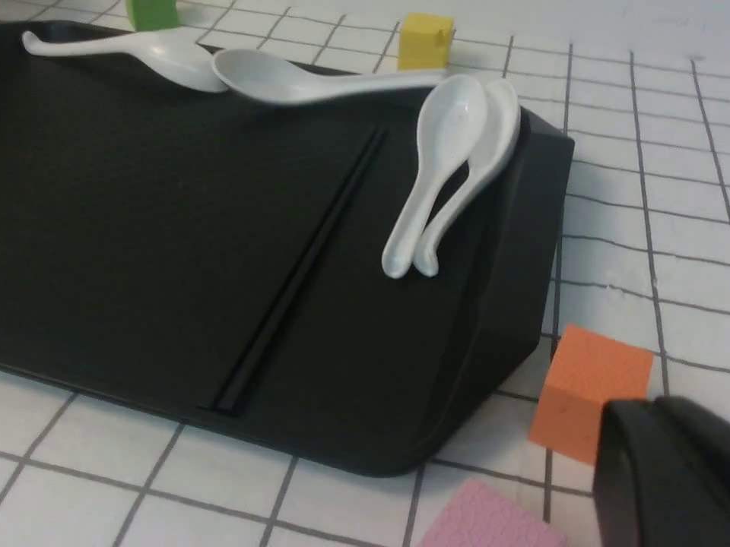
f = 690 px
distance camera the surface at (710, 351)
Answer in inches. Roughly is fine. Use a full sentence.
=> From the viewpoint of this photo, the surface at (710, 351) is 11 inches away.
Distance of the orange cube @ (588, 387) from the lens (inches)? Roughly is fine. Use a full sentence.
=> The range from the camera to the orange cube @ (588, 387) is 9 inches.
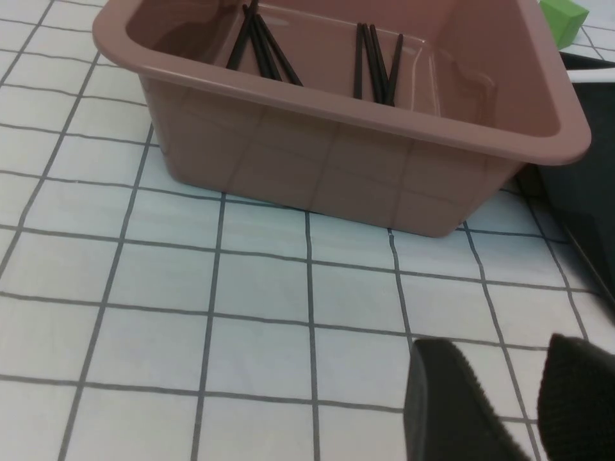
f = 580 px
distance camera the box @ (343, 160)
Answer in inches. Roughly is fine. Use a full sentence.
=> From the viewpoint of this photo, the box @ (343, 160) is 11 inches away.
Distance of the surface at (169, 32) from the lens (inches)? Roughly is fine. Use a full sentence.
=> The range from the camera to the surface at (169, 32) is 12 inches.
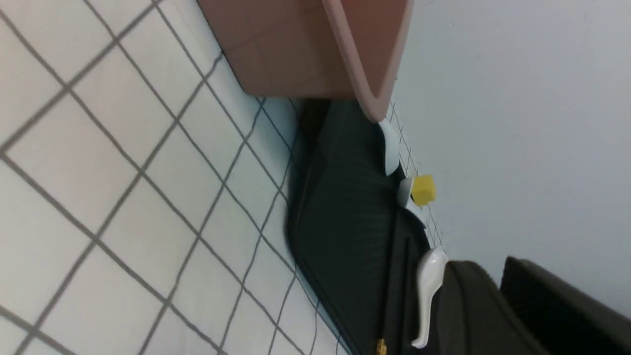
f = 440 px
distance camera the box @ (296, 49)
Answer in inches. Roughly is fine. Use a full sentence.
=> From the viewpoint of this photo, the box @ (296, 49) is 9 inches away.
Distance of the surface at (275, 278) from the lens (inches)? Roughly is fine. Use a full sentence.
=> The range from the camera to the surface at (275, 278) is 11 inches.
